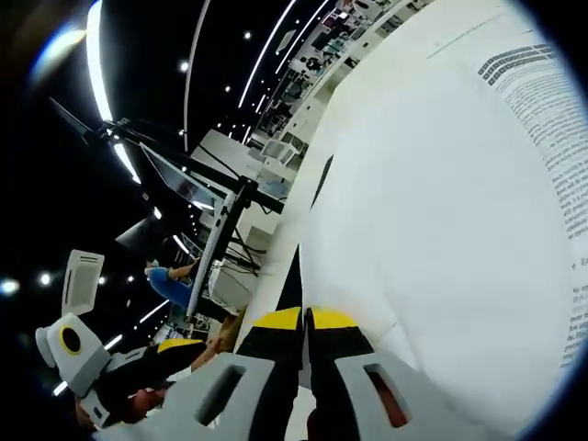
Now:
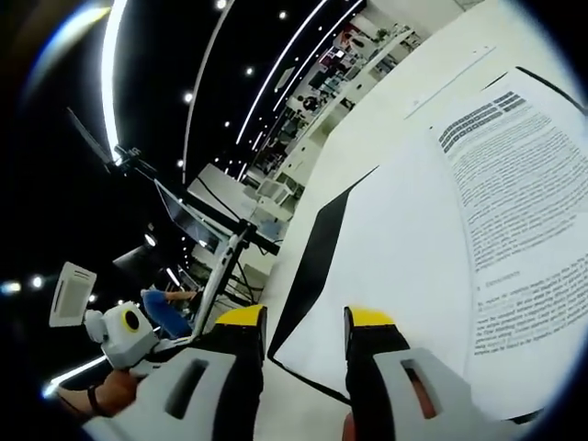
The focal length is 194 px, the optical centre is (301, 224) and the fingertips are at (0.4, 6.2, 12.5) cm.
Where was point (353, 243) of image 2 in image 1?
[371, 194]
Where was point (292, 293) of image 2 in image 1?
[297, 258]
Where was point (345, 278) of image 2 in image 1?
[365, 236]
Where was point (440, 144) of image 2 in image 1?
[481, 77]
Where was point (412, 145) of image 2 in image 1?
[443, 79]
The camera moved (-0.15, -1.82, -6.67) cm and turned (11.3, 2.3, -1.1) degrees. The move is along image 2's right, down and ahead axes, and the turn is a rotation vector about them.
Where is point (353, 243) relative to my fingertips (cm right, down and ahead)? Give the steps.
In image 1: (371, 194)
Lens distortion: too large to triangulate
Depth by eye ≈ 24.4 cm
Right of the camera ≈ 6.7 cm
Down from the camera ≈ 2.3 cm
From the fingertips = (right, down, depth) - fingertips = (6.7, 2.3, 24.4) - (0.4, 6.2, 12.5) = (6.3, -3.9, 11.9) cm
Between the fingers? no
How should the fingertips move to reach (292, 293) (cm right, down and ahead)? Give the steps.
In image 1: (297, 258)
Lens distortion: small
With the camera's turn undone = (297, 258) rotated by (-11.3, -2.3, 1.1) degrees = (288, 299)
Disparity in y = 299 - 293 = 6 px, too small to triangulate
Depth by eye ≈ 32.4 cm
Right of the camera ≈ -1.6 cm
Down from the camera ≈ 12.0 cm
From the fingertips = (right, down, depth) - fingertips = (-1.6, 12.0, 32.4) - (0.4, 6.2, 12.5) = (-2.0, 5.8, 19.9) cm
Between the fingers? no
